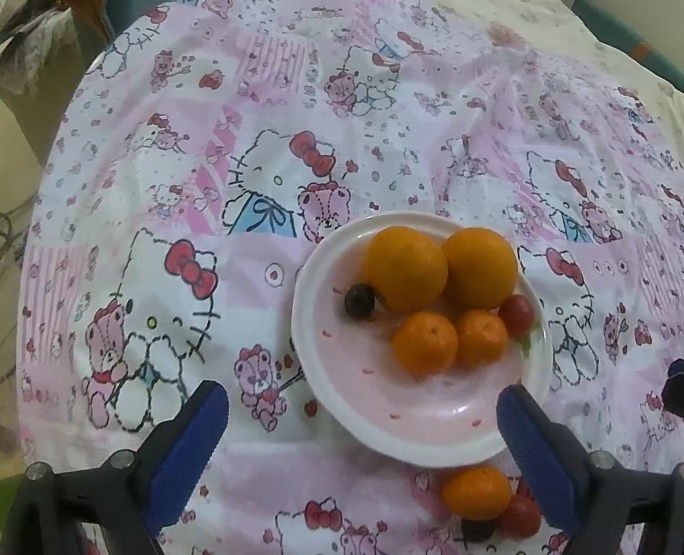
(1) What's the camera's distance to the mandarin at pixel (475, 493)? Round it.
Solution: Roughly 17 cm from the viewpoint.
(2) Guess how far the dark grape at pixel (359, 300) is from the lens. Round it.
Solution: Approximately 24 cm.
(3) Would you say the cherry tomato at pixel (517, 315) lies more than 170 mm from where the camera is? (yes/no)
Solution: yes
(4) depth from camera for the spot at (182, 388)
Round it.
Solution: I'd estimate 19 cm.
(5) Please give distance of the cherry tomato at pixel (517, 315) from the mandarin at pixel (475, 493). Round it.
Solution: 13 cm
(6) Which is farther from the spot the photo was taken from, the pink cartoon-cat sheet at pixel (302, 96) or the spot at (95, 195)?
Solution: The pink cartoon-cat sheet at pixel (302, 96), I'd say.
